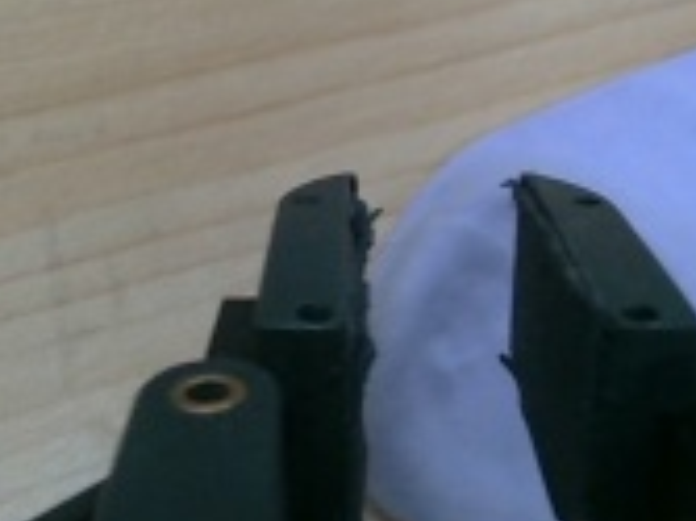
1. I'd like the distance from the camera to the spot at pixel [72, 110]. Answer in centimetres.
Approximately 15.7 centimetres
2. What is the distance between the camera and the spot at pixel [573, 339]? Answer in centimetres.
Approximately 8.3 centimetres
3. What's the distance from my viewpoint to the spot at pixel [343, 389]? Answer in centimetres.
Approximately 7.9 centimetres
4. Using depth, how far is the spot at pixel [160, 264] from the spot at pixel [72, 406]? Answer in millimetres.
Approximately 26 millimetres
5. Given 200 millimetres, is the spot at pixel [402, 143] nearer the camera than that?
Yes
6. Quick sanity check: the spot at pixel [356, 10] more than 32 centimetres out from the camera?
No
